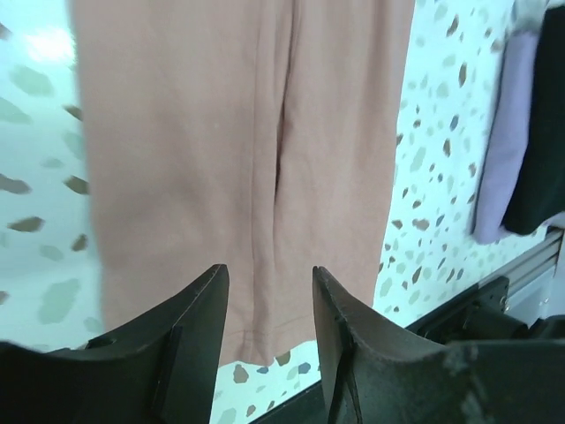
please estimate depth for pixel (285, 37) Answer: Approximately 22.0 cm.
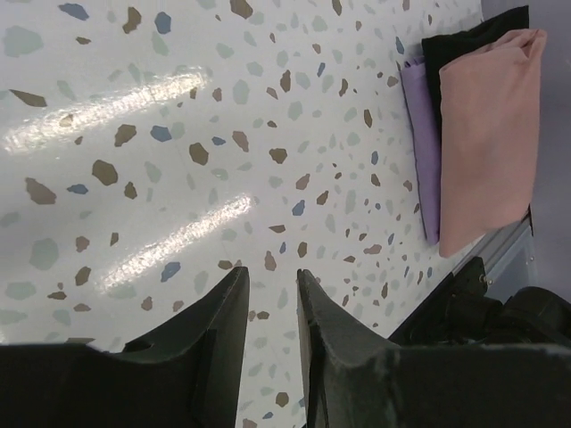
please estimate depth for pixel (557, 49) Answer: Approximately 50.0 cm.
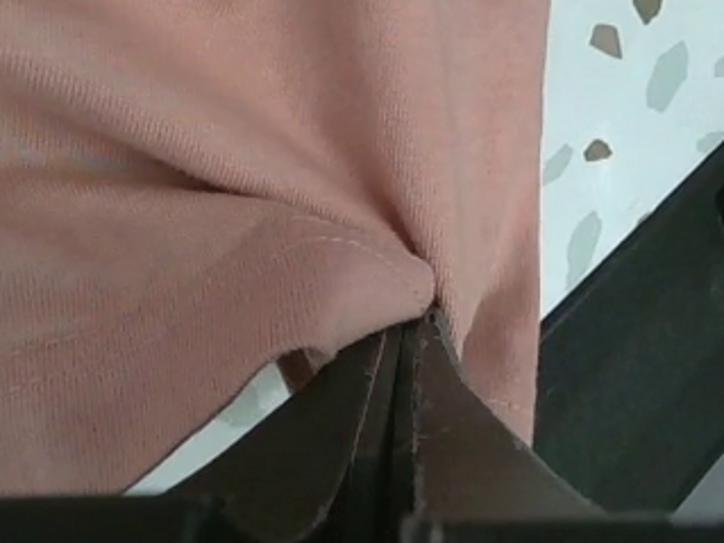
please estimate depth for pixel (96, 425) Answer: Approximately 14.3 cm.
